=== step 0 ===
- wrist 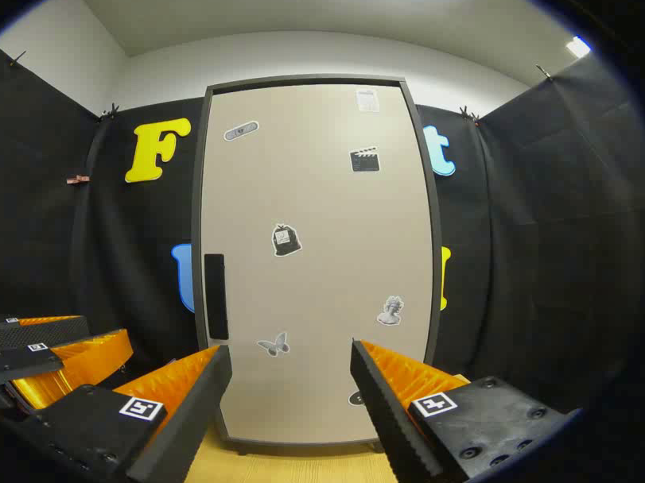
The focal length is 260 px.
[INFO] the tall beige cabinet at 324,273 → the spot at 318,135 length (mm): 237
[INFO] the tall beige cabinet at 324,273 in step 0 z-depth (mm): 356
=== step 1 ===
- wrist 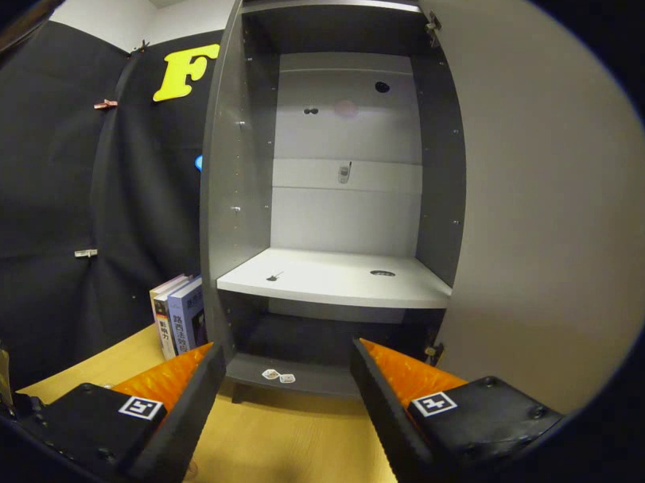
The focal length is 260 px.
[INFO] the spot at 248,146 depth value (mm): 390
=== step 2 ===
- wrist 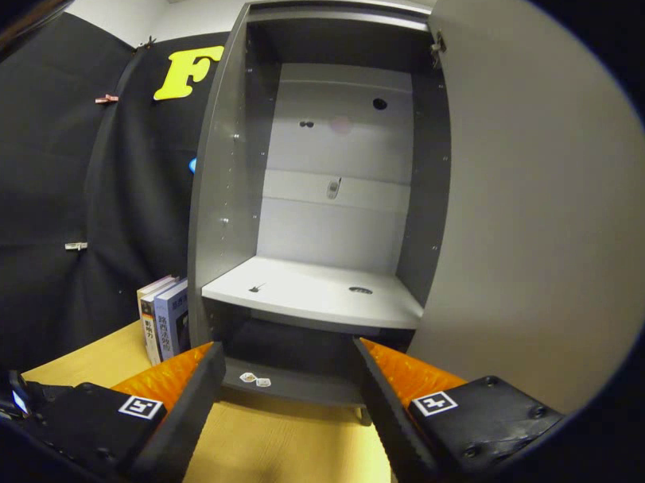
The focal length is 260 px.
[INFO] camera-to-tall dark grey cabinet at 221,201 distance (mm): 359
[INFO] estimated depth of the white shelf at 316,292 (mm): 406
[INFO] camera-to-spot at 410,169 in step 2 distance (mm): 552
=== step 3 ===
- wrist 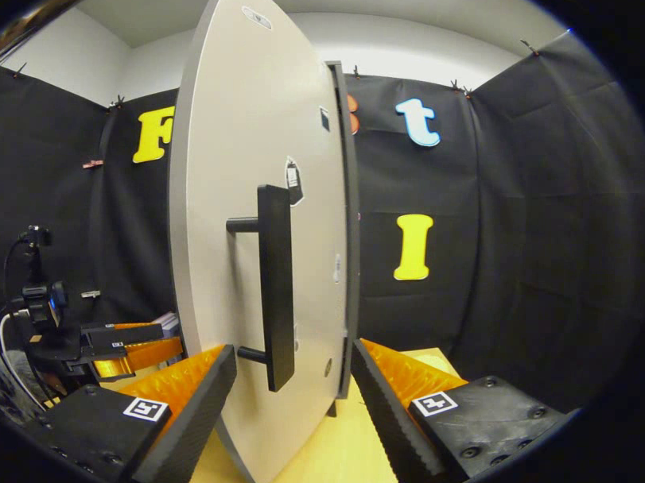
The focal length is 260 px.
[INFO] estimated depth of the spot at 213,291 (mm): 146
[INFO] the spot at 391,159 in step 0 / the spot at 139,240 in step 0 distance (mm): 858
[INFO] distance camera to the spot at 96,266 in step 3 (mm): 795
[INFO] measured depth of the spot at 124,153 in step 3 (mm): 824
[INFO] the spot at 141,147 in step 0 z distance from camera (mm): 770
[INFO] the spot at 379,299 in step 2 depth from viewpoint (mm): 408
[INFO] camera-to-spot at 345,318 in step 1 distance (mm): 598
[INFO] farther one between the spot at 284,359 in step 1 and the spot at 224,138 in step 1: spot at 284,359 in step 1
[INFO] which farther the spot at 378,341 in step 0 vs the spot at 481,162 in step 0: spot at 481,162 in step 0
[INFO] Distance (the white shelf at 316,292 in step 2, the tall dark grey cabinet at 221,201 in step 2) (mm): 223
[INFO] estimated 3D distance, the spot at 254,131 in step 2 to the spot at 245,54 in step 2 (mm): 178
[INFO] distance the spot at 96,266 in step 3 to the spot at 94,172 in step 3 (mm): 511
